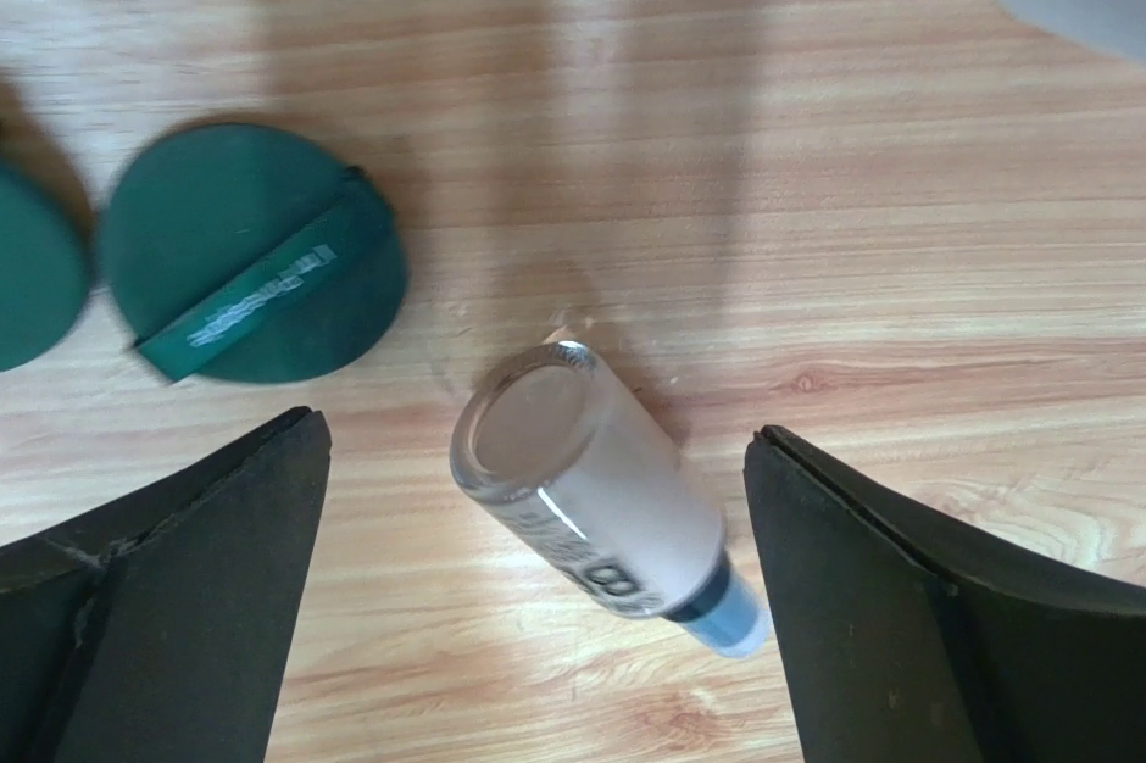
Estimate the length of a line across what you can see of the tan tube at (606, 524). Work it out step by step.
Actual size ≈ 3.5 cm
Edges: (556, 568), (682, 459)
Size in the image = √((682 − 556)² + (568 − 459)²) = 167 px
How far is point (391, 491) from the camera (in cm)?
18.0
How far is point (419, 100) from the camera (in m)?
0.13
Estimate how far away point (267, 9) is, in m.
0.12
